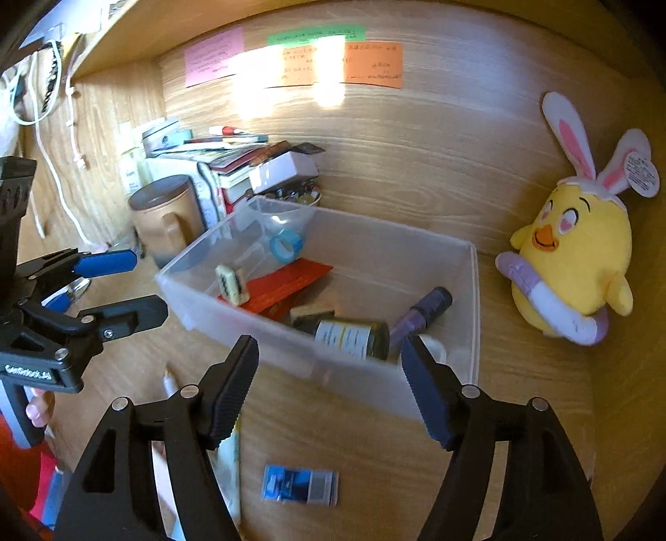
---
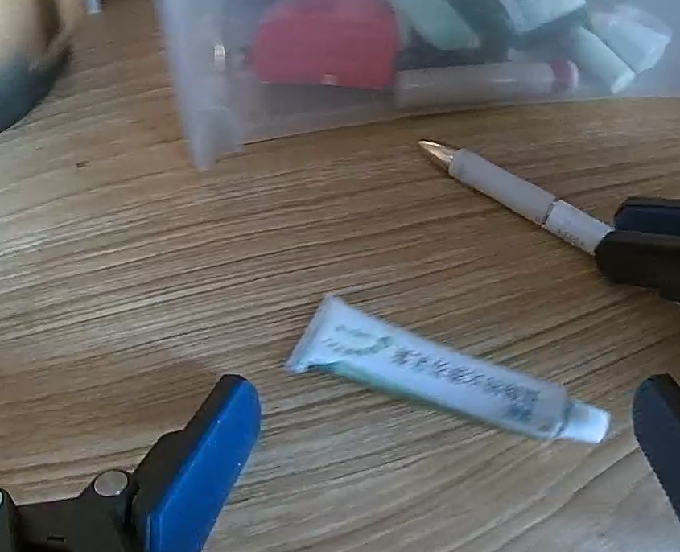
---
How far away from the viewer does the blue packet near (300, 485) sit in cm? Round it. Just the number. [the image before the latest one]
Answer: 13
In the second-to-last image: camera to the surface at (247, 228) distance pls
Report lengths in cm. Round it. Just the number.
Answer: 29
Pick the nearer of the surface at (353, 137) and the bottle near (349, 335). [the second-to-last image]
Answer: bottle near (349, 335)
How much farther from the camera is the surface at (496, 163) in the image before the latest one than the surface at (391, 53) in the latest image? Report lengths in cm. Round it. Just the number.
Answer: 10
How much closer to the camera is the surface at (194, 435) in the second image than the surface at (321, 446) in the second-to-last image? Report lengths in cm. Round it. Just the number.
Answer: 7
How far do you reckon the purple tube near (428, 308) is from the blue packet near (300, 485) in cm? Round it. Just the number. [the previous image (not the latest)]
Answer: 19
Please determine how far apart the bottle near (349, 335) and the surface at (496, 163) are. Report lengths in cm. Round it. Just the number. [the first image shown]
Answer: 28
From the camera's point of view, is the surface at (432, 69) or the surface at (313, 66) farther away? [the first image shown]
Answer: surface at (313, 66)
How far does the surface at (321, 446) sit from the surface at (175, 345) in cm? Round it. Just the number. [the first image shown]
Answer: 18
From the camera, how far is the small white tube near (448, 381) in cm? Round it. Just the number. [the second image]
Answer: 12
